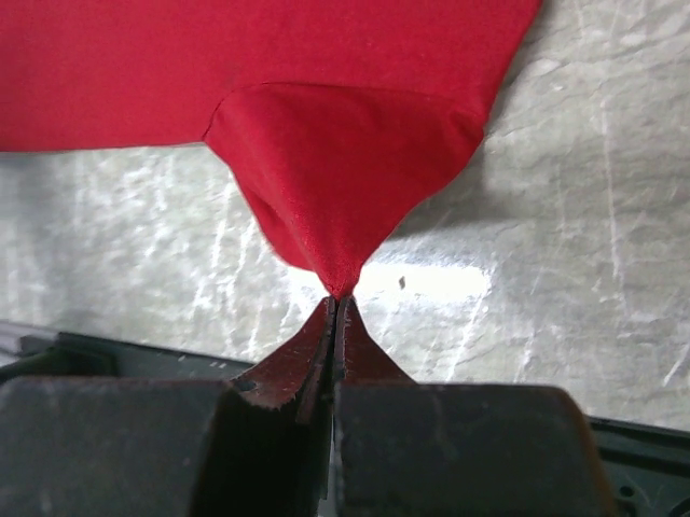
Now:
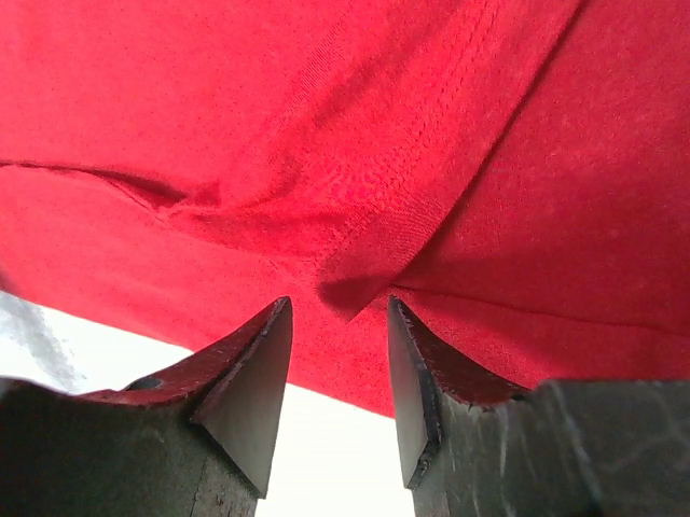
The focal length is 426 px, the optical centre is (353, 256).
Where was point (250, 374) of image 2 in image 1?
on the gripper
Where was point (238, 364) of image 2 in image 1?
on the gripper
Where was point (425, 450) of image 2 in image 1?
on the gripper
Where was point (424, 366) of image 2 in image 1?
on the gripper
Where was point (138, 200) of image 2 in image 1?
out of view
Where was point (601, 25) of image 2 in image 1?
out of view
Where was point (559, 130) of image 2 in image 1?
out of view
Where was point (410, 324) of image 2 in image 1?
on the gripper
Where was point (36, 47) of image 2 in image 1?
out of view
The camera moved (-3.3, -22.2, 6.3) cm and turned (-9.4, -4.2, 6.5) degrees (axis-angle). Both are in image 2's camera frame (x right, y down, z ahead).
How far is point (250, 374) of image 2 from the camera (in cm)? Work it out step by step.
Same point in image 1: it moves with the camera, so can't triangulate
Estimated depth ≈ 9.3 cm
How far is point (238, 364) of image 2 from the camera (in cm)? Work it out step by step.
Same point in image 1: it moves with the camera, so can't triangulate
Estimated depth ≈ 8.8 cm
